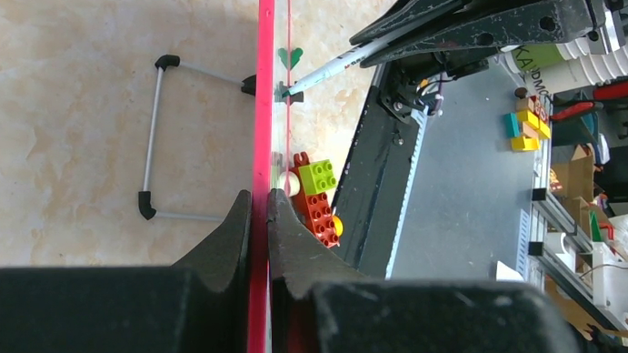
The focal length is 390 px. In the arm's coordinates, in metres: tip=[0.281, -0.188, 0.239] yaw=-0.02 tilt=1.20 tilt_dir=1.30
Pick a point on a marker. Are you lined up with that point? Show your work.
Marker: pixel (363, 50)
Going straight down, the gripper lands at: (116, 227)
Error right in the image ≈ 0.100 m
Error up in the image ≈ 0.108 m
Image right, in the arm's axes = (cos(yaw), sin(yaw)) = (cos(-0.02), sin(-0.02)) = (1.000, -0.020)
Image up, in the arm's axes = (-sin(yaw), cos(yaw)) = (0.020, 1.000)
Move = error right × image right + error up × image up = 0.100 × (1.000, -0.020) + 0.108 × (0.020, 1.000) = (0.102, 0.106) m
Goal = tip + move = (0.281, -0.188) + (0.102, 0.106) = (0.383, -0.082) m
Distance to move = √(0.102² + 0.106²) = 0.147 m
Lined up (within 0.02 m)? 0.147 ≥ 0.02, so no
